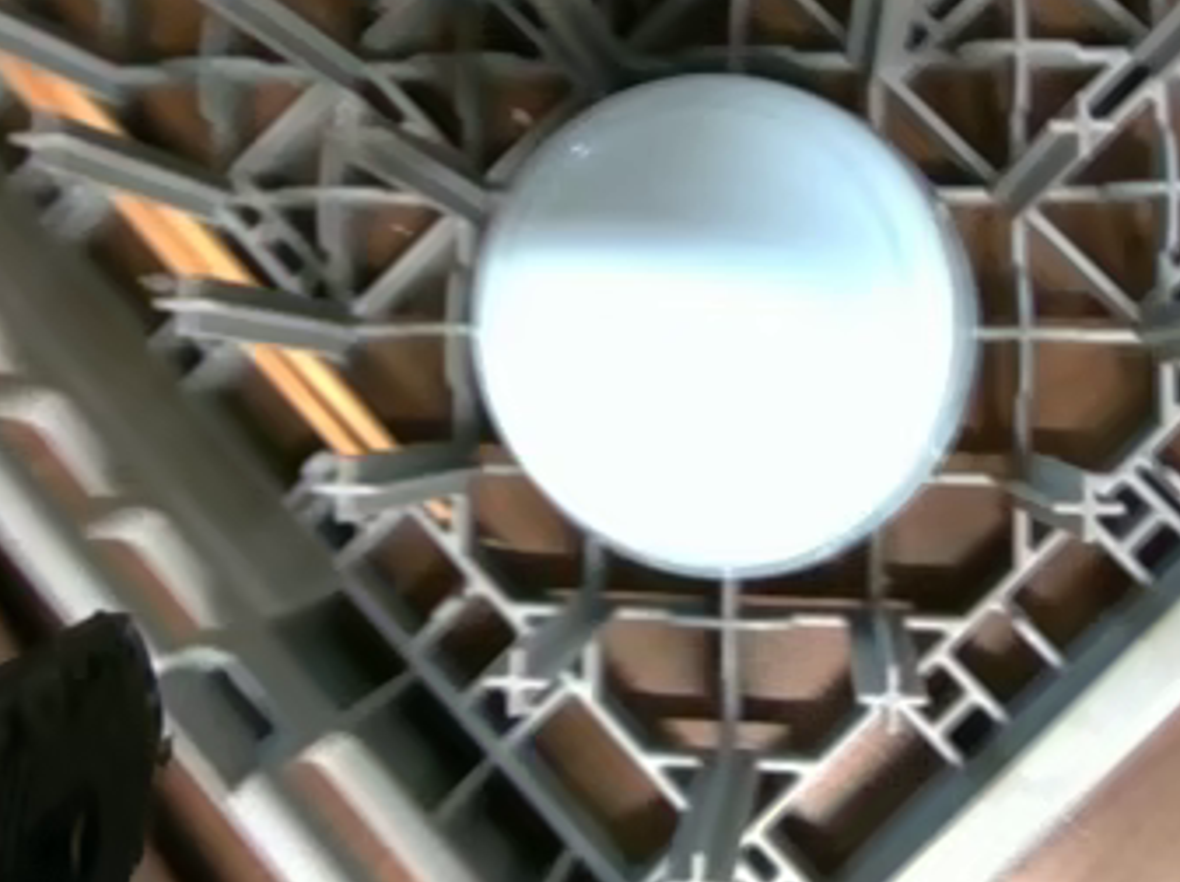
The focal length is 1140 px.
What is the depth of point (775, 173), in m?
0.229
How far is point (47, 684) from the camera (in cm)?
8.2
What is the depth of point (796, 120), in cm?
23.1
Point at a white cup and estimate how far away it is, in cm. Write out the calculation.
Pixel: (723, 302)
Endpoints: (543, 146), (902, 504)
Span in pixels = sqrt((902 - 543)**2 + (504 - 146)**2) = 507 px
Real span ~ 10.5 cm
Depth = focal length * real span / span in pixels = 1140 * 10.5 / 507 = 23.6 cm
